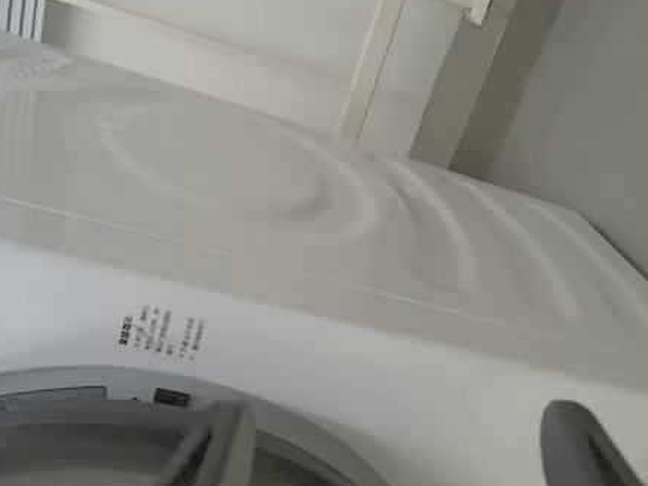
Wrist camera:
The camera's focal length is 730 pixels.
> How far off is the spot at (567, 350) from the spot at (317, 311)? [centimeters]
Approx. 17.9 centimetres.
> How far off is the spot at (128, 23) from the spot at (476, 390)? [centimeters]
Approx. 94.3 centimetres.
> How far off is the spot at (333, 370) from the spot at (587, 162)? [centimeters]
Approx. 57.6 centimetres.
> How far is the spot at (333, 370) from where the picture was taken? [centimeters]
Approx. 45.3 centimetres.
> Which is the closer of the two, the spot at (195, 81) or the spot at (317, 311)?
The spot at (317, 311).
